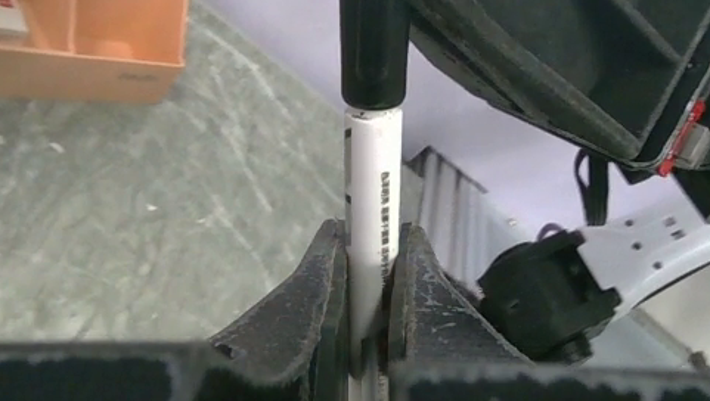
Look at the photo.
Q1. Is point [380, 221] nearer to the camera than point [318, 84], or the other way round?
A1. point [380, 221]

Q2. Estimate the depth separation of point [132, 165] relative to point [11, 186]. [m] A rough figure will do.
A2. 0.07 m

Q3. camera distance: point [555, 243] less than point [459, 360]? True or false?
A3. false

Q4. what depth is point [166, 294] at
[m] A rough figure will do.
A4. 0.39 m

